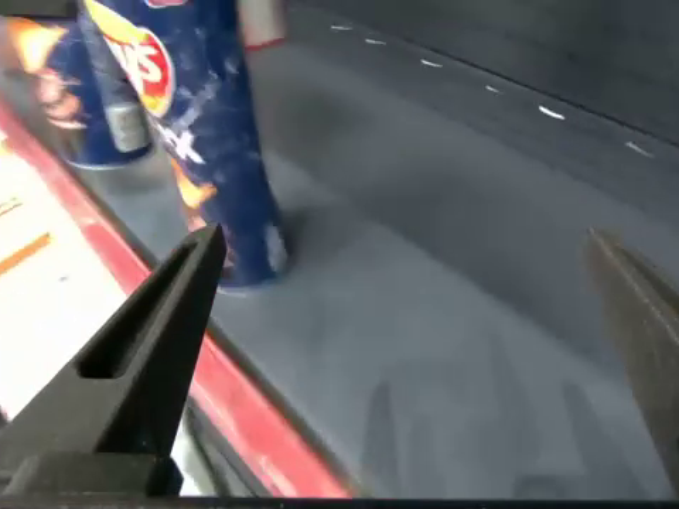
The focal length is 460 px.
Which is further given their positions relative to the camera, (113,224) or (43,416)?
(113,224)

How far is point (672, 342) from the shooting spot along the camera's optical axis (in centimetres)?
8.1

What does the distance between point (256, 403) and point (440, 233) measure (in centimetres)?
18.3

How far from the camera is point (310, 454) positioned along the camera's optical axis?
10.10 inches

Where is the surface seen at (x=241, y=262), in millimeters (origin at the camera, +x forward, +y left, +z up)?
(311, 64, -5)

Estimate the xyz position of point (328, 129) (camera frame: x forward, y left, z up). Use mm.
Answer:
(460, 10, 124)

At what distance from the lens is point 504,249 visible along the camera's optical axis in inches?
13.47

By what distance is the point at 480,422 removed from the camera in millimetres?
258

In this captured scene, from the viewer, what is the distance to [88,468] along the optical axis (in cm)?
6.3

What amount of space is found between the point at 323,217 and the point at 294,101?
185 mm

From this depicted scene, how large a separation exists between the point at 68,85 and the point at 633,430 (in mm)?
425

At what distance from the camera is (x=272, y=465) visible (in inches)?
10.16

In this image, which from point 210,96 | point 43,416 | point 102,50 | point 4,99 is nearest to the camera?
point 43,416

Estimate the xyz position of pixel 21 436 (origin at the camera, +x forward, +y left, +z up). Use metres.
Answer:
(0.069, 0.045, -0.026)

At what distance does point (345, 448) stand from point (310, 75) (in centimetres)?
42.4

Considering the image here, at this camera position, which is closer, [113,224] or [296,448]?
[296,448]

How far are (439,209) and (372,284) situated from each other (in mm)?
94

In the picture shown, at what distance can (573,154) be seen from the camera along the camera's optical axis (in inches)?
15.24

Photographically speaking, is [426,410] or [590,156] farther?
[590,156]

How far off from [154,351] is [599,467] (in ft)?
0.82

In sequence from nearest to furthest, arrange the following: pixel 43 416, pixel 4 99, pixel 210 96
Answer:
pixel 43 416 < pixel 210 96 < pixel 4 99

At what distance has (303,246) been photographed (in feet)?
1.17

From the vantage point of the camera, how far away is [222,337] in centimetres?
31.0
